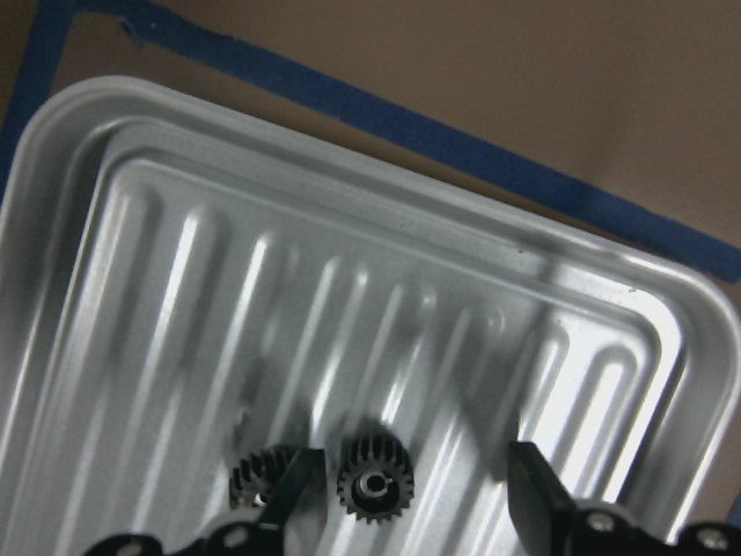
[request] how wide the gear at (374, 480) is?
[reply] around 2.0 cm
